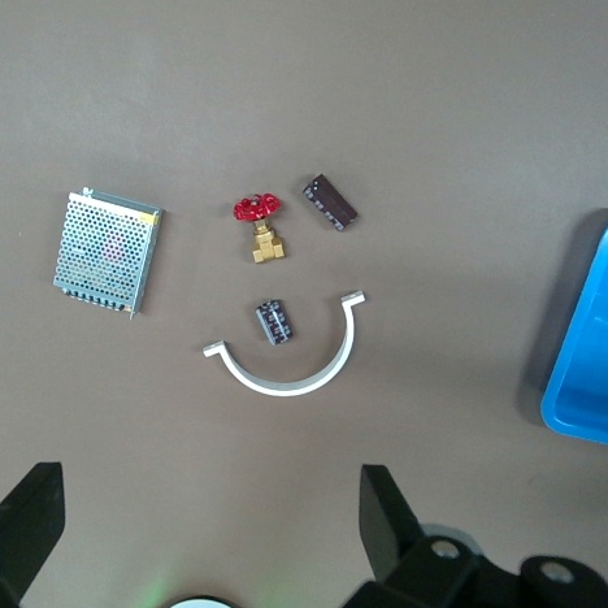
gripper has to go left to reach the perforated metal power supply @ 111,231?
yes
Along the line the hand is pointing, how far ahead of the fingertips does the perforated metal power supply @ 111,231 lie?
413 mm
